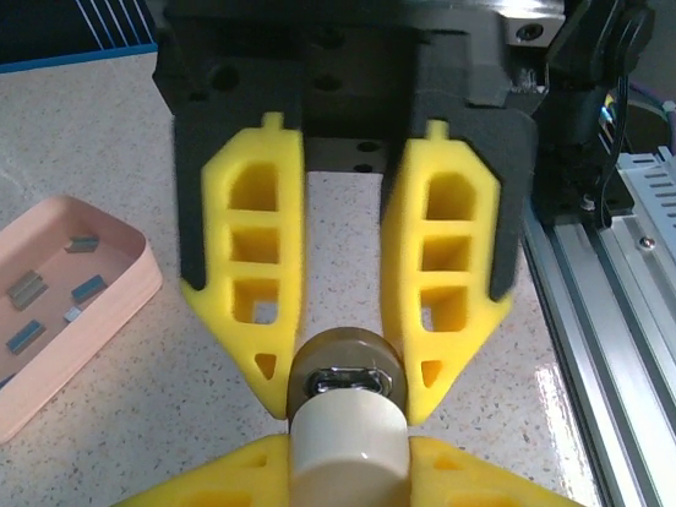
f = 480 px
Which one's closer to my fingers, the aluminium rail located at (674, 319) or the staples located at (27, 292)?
Of the aluminium rail located at (674, 319) and the staples located at (27, 292), the one with less distance to the fingertips is the aluminium rail.
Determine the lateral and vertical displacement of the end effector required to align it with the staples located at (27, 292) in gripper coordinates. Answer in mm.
The alignment correction needed for the staples located at (27, 292) in gripper coordinates is 265 millimetres left and 102 millimetres down.
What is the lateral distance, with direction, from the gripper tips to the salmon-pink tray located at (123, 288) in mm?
Measured sideways from the fingers, the position of the salmon-pink tray located at (123, 288) is 162 millimetres left.
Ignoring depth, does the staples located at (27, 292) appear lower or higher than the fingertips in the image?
The staples located at (27, 292) is higher in the image.
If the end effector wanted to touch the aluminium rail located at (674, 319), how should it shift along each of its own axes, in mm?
In the gripper's own frame, the offset from the fingertips to the aluminium rail located at (674, 319) is 211 millimetres right, 82 millimetres down and 203 millimetres forward.
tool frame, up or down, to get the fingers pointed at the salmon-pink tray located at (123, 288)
To aim directly at the salmon-pink tray located at (123, 288), the end effector must shift, in its own frame, down.
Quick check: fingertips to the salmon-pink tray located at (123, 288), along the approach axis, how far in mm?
The forward distance from the fingertips along the gripper's pointing direction to the salmon-pink tray located at (123, 288) is 233 millimetres.
